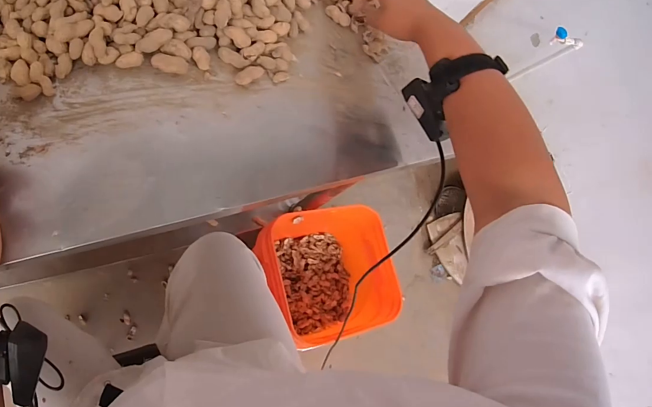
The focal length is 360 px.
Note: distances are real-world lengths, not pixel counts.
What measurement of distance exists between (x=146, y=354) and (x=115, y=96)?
41.8 cm

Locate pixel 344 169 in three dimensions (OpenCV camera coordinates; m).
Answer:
(0.019, -0.034, 0.365)

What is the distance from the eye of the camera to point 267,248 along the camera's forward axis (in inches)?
30.80

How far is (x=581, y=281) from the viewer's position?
18.6cm

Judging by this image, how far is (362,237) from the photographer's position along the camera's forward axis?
0.928 metres

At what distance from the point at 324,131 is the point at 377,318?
0.680 metres

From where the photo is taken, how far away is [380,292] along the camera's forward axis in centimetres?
92.0

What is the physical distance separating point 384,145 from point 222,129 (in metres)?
0.203

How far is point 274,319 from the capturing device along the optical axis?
1.768 ft

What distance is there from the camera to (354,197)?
60.73 inches

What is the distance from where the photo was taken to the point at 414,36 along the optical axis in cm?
34.9

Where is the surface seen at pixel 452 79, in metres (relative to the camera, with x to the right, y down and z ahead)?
(0.121, -0.115, 0.312)

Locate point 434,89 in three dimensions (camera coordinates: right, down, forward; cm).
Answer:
(10.9, -11.1, 33.4)

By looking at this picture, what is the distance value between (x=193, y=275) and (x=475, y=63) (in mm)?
477

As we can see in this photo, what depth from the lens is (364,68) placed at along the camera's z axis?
418mm

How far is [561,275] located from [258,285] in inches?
17.76

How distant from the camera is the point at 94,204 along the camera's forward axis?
0.782 ft
